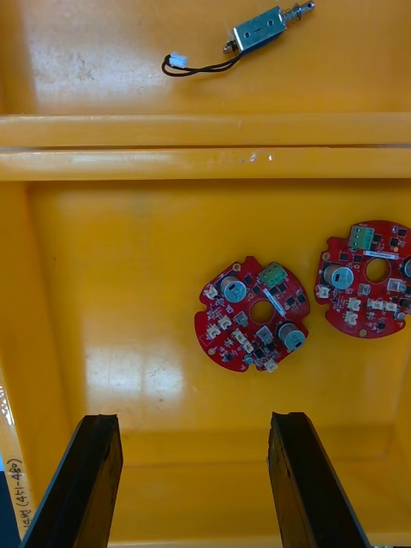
Check whether the circuit board at (227, 330) measures more than 4.2 centimetres from side to side.
Answer: Yes.
Camera-to-circuit board at (227, 330) range in centimeters? Roughly is fine. Say it as you would aloud.
Answer: Twenty-six centimetres.
